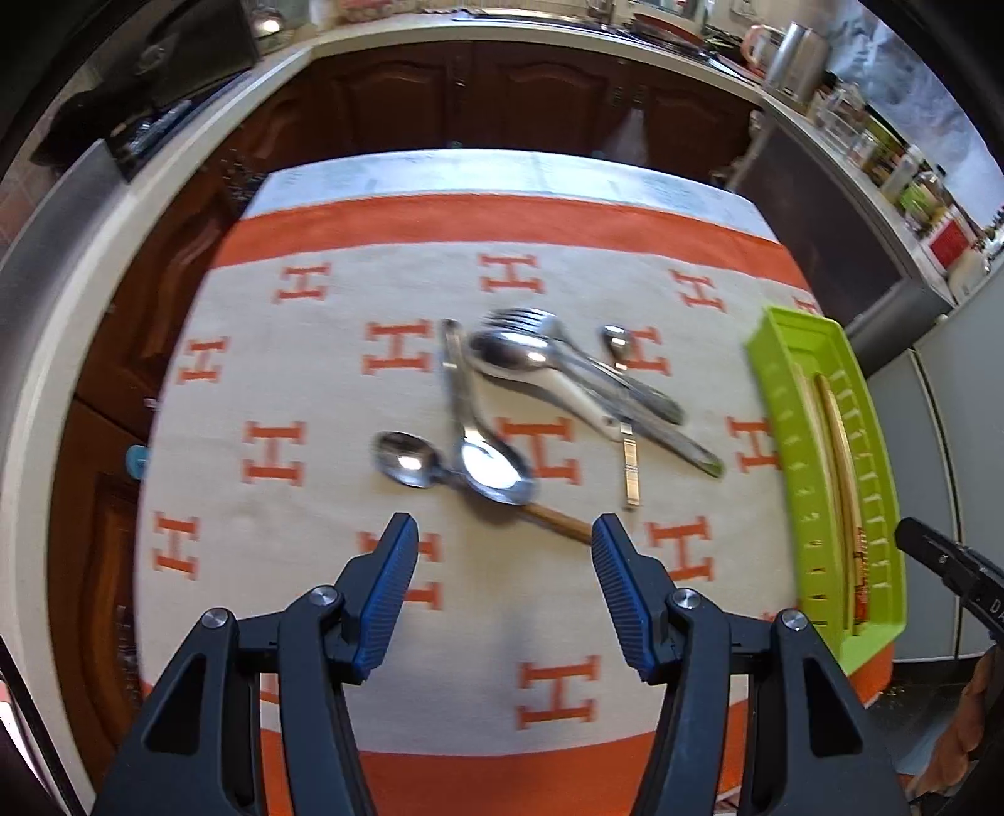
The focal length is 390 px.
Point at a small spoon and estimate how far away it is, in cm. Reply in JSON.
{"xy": [402, 457], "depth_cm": 22.2}
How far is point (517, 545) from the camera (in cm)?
21.3
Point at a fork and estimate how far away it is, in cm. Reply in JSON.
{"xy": [534, 321], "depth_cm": 25.2}
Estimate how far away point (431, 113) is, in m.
0.661
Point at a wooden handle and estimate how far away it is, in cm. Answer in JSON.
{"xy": [556, 520], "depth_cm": 21.2}
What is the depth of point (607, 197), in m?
0.351
